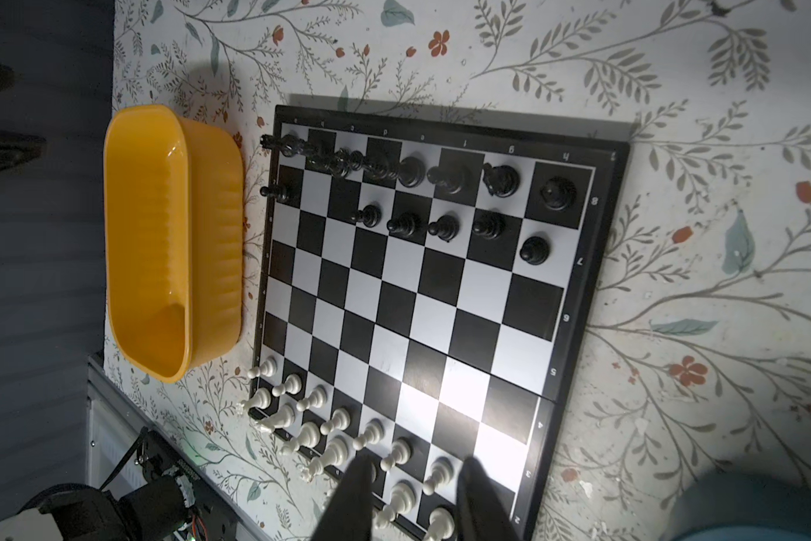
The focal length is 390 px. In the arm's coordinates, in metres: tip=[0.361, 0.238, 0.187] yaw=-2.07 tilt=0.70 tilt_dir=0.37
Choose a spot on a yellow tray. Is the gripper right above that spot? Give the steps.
Yellow tray: at (187, 274)
Spot straight below the gripper: (558, 337)
Gap right in the picture ≈ -0.304 m
Gap up in the picture ≈ 0.025 m
Picture right, in the arm's axes = (cos(yaw), sin(yaw)) = (cos(-2.07), sin(-2.07)) = (-0.479, -0.878)
Picture up, in the arm's axes = (-sin(yaw), cos(yaw)) = (0.878, -0.479)
Move = gap right × picture right + gap up × picture up = -0.304 × (-0.479, -0.878) + 0.025 × (0.878, -0.479) = (0.168, 0.255) m
Goal = tip + move = (0.361, 0.238) + (0.168, 0.255) = (0.529, 0.493) m
Distance to move = √(0.168² + 0.255²) = 0.305 m
Lined up (within 0.02 m)? 0.305 ≥ 0.02, so no
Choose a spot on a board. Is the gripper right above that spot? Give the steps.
Board: at (433, 330)
Spot straight below the gripper: (558, 337)
Gap right in the picture ≈ -0.083 m
Gap up in the picture ≈ -0.006 m
Picture right, in the arm's axes = (cos(yaw), sin(yaw)) = (cos(-2.07), sin(-2.07)) = (-0.479, -0.878)
Picture up, in the arm's axes = (-sin(yaw), cos(yaw)) = (0.878, -0.479)
Move = gap right × picture right + gap up × picture up = -0.083 × (-0.479, -0.878) + (-0.006) × (0.878, -0.479) = (0.034, 0.076) m
Goal = tip + move = (0.361, 0.238) + (0.034, 0.076) = (0.395, 0.314) m
Distance to move = √(0.034² + 0.076²) = 0.083 m
Lined up (within 0.02 m)? 0.083 ≥ 0.02, so no
